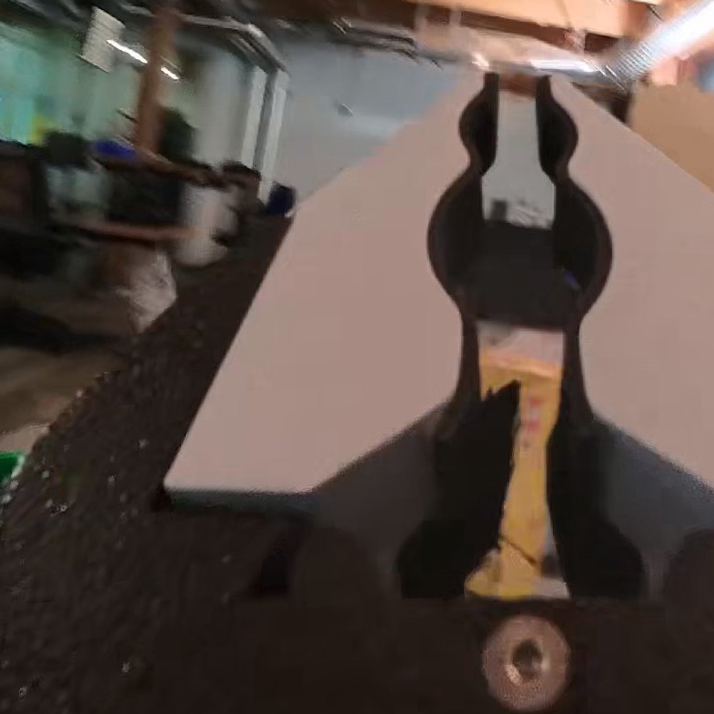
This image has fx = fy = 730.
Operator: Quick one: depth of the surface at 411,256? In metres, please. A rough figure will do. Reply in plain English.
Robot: The surface at 411,256 is at a depth of 0.09 metres.
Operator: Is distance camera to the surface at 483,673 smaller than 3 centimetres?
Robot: no
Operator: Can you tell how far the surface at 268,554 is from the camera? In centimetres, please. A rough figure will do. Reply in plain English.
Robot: In this image, the depth of the surface at 268,554 is roughly 7 centimetres.
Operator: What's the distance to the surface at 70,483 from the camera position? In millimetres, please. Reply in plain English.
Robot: The surface at 70,483 sits 77 millimetres from the camera.
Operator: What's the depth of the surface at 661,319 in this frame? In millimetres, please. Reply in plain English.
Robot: The estimated depth of the surface at 661,319 from the camera is 77 millimetres.
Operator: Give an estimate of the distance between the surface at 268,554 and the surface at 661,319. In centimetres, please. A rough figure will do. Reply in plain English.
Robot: The real-world distance between the surface at 268,554 and the surface at 661,319 is approximately 4 centimetres.
